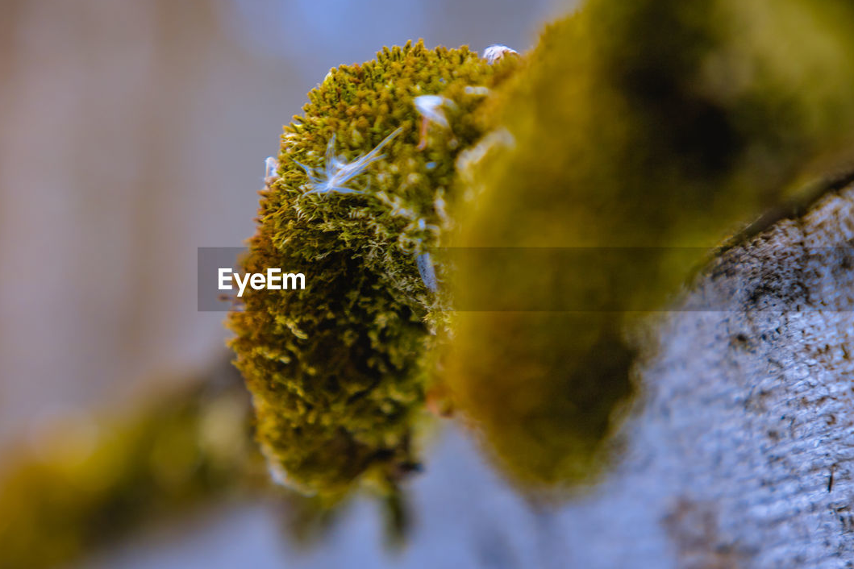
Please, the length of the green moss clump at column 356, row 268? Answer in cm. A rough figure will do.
approx. 6 centimetres
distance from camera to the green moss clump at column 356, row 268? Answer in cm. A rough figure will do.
approx. 8 centimetres
